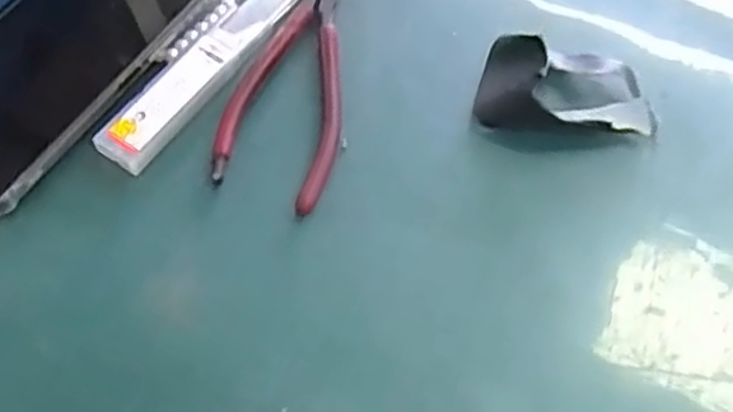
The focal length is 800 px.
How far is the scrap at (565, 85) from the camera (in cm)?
38.9
